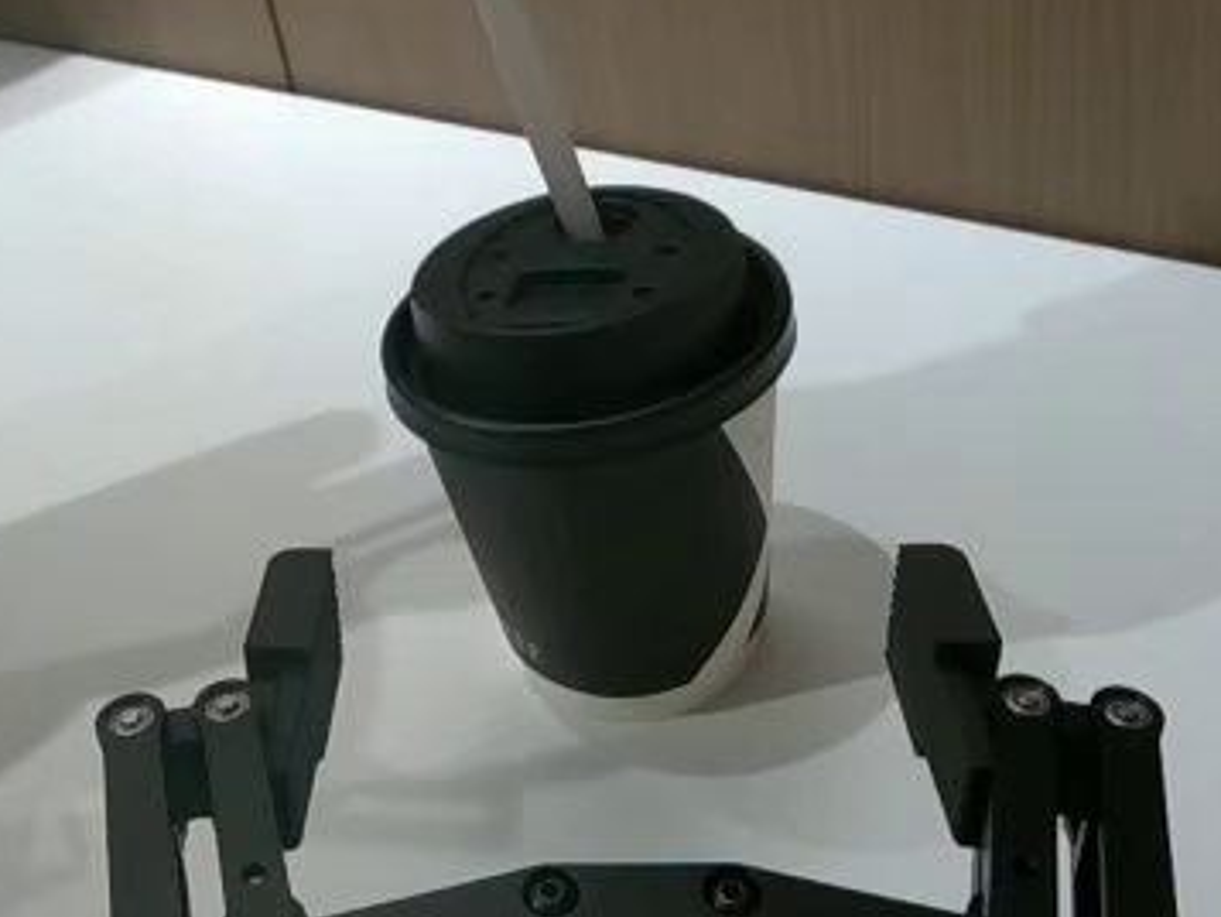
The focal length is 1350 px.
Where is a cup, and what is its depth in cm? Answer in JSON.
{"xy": [579, 381], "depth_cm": 26.0}
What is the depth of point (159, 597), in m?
0.38
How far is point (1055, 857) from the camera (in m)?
0.14
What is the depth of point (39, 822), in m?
0.32
